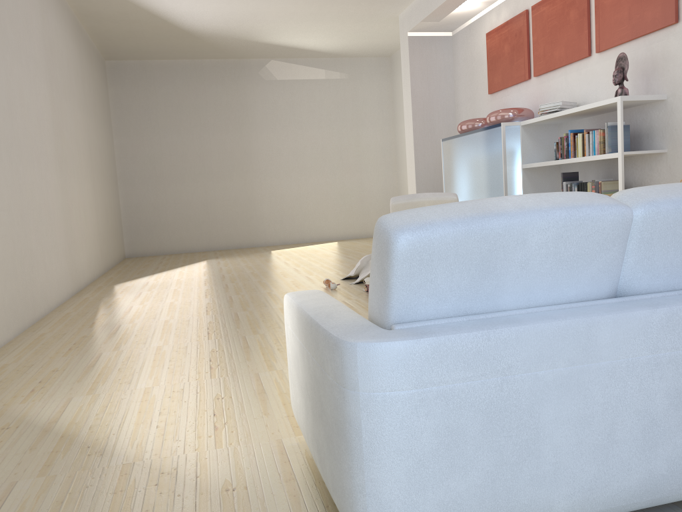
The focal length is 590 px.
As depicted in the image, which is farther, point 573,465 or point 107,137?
point 107,137

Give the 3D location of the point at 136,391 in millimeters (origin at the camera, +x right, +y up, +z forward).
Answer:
(-1003, -664, 2893)

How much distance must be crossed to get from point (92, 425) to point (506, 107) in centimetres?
657

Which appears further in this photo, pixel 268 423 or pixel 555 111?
pixel 555 111

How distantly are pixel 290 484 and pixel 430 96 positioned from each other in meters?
7.91

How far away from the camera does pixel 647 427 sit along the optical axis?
4.68 feet

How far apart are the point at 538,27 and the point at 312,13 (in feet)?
11.4

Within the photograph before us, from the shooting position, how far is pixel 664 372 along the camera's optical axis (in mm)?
1424

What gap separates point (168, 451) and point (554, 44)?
601 cm

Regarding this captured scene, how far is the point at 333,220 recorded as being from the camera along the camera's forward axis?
11860 mm

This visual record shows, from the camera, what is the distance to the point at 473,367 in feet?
4.28

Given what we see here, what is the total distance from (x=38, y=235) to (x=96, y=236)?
2.95 meters

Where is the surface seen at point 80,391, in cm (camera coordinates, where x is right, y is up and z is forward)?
(-130, -68, 295)

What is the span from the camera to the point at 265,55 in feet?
36.3

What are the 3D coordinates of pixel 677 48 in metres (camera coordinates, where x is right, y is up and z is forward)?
(2.78, 1.71, 4.88)

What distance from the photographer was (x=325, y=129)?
11.7 m

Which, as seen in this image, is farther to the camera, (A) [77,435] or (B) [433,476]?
(A) [77,435]

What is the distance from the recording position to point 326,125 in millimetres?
11667

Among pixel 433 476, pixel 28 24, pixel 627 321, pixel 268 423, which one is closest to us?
pixel 433 476

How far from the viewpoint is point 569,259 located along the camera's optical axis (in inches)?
57.1

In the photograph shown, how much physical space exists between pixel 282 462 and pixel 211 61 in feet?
33.8

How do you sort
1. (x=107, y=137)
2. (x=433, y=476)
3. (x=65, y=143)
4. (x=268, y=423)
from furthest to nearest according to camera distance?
(x=107, y=137) → (x=65, y=143) → (x=268, y=423) → (x=433, y=476)

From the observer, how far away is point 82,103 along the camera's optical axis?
26.2 ft
